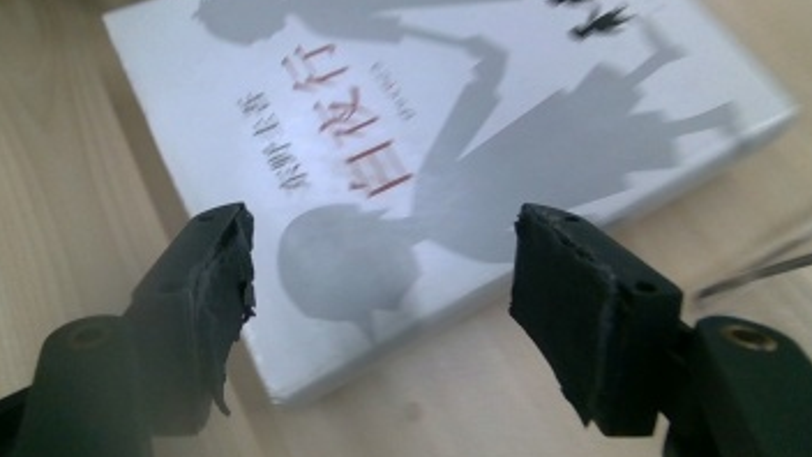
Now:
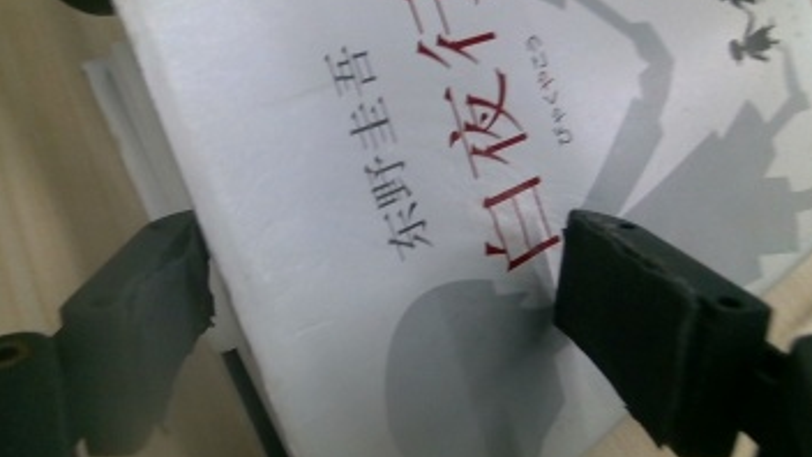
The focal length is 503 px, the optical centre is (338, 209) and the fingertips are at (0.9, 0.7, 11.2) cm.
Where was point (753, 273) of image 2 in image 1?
[621, 186]
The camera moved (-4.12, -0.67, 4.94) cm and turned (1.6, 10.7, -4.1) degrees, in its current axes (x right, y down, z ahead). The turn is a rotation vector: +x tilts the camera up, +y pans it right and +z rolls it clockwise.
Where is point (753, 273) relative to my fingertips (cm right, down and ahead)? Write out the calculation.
In image 1: (621, 186)
Lens distortion: small
Corrected for the turn = (621, 186) rotated by (-1.6, -10.7, 4.1) degrees = (508, 217)
Disparity in x = 508 - 753 = -245 px
Pixels from centre = 508 - 338 = 170 px
Depth = (focal length * move right - pixels from centre * move ahead) / disparity = (503 * (-4.12) - 170 * 4.94) / (-245) = (-2072.36 - 839.8) / (-245) = -2912.16 / (-245) = 11.9 cm
Right of the camera = (x - centre x) * depth / focal length = (753 - 338) * 11.9 / 503 = 9.8 cm
Down from the camera = (y - centre y) * depth / focal length = (273 - 209) * 11.9 / 503 = 1.5 cm
From the fingertips = (right, down, depth) - fingertips = (9.8, 1.5, 11.9) - (0.9, 0.7, 11.2) = (8.9, 0.8, 0.7) cm
Between the fingers? no
